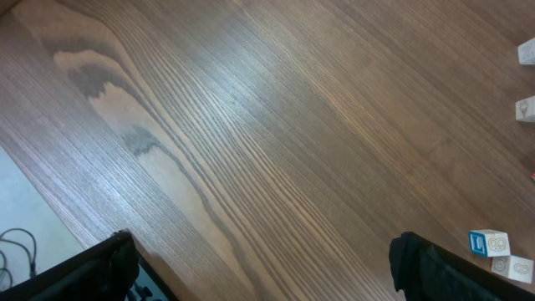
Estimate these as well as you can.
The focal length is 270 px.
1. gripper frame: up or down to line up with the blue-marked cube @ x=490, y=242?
down
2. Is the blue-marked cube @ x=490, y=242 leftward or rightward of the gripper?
right
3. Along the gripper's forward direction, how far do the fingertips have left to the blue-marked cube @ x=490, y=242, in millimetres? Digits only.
198
